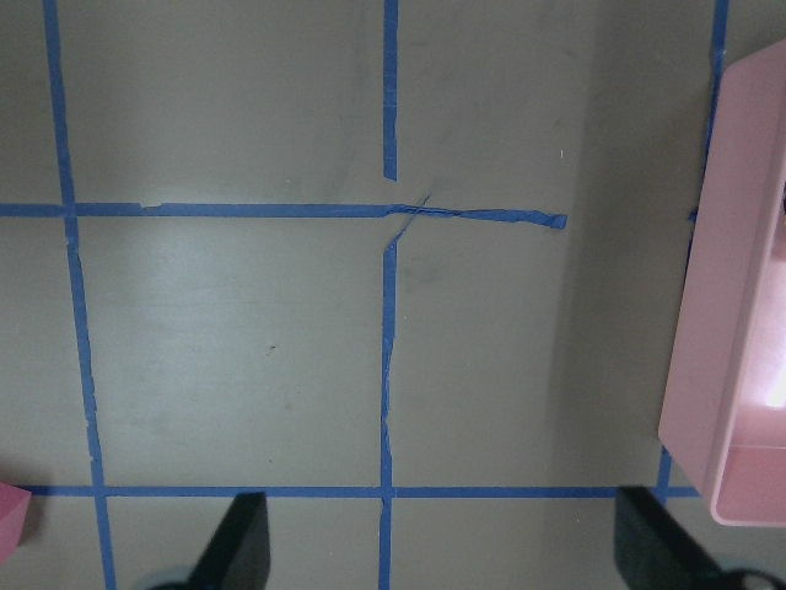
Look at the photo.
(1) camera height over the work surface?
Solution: 0.437 metres
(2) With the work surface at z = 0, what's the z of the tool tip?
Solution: 0.292 metres
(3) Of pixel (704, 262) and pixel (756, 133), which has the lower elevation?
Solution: pixel (704, 262)
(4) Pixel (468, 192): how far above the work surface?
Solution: 0.000 metres
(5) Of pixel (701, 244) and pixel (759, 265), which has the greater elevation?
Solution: pixel (759, 265)
